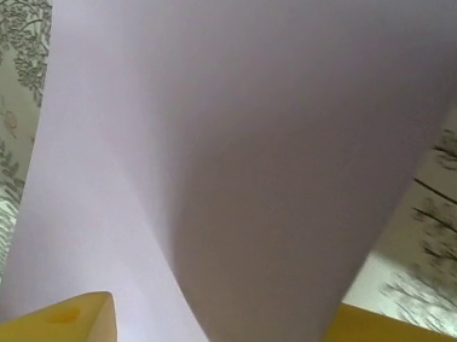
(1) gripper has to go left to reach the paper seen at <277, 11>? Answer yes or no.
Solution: no
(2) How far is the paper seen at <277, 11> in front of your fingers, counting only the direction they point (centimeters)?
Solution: about 2.7 centimeters
